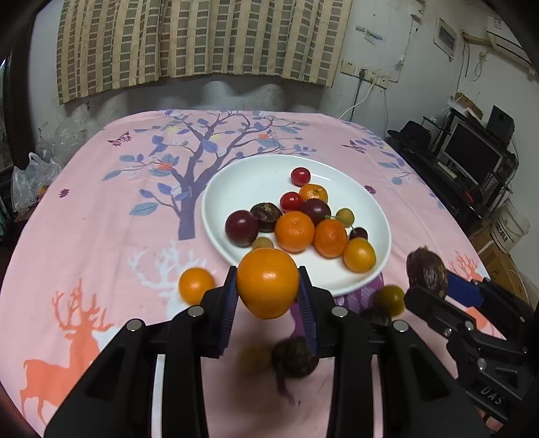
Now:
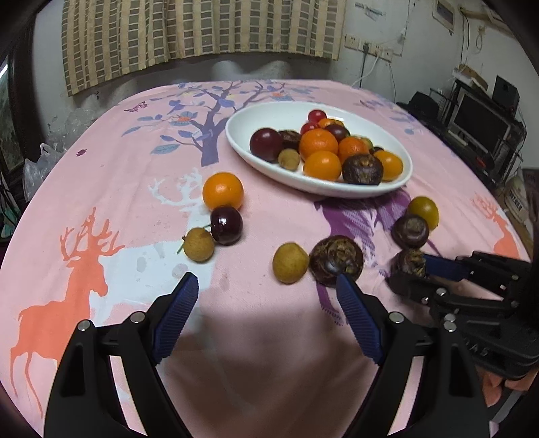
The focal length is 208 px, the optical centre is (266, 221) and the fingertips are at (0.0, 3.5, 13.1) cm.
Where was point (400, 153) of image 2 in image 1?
[380, 230]
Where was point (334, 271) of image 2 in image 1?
[290, 371]
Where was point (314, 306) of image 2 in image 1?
[272, 393]
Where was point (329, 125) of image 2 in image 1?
[309, 199]
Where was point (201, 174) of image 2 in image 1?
[178, 250]
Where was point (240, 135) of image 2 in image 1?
[215, 211]
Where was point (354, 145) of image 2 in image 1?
[330, 233]
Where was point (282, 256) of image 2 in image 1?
[245, 360]
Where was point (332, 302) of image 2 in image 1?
[288, 389]
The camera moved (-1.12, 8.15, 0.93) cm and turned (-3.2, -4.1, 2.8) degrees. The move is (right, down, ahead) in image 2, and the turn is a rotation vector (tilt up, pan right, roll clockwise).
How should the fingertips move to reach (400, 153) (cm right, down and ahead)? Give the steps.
In image 1: (380, 230)
Lens distortion: too large to triangulate
Estimated depth ≈ 24.4 cm
Right of the camera ≈ 19.5 cm
Down from the camera ≈ -9.9 cm
Offset = (right, down, depth) - fingertips = (19.5, -9.9, 24.4) - (0.0, 3.5, 13.1) = (19.5, -13.4, 11.3) cm
Would the fingertips close on that exact spot? no
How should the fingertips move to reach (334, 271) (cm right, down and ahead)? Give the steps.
In image 1: (290, 371)
Lens distortion: too large to triangulate
Estimated depth ≈ 13.7 cm
Right of the camera ≈ 4.7 cm
Down from the camera ≈ 3.5 cm
Offset = (right, down, depth) - fingertips = (4.7, 3.5, 13.7) - (0.0, 3.5, 13.1) = (4.7, 0.0, 0.6) cm
Would the fingertips close on that exact spot? maybe
